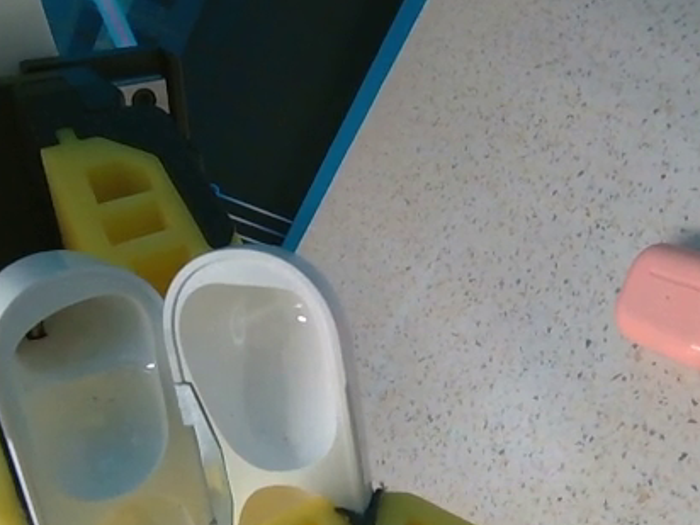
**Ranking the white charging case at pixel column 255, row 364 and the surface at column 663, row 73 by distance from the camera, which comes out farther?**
the surface at column 663, row 73

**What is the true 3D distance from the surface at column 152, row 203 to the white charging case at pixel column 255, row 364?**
4.5 centimetres

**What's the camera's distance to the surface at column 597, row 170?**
35.1 centimetres

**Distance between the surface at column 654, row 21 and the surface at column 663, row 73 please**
3.6 centimetres

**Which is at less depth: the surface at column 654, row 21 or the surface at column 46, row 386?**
the surface at column 46, row 386

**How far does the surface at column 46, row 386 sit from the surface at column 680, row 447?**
25.0 centimetres

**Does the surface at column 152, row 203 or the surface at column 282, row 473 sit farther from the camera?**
the surface at column 152, row 203

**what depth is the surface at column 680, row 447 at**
26.0 centimetres

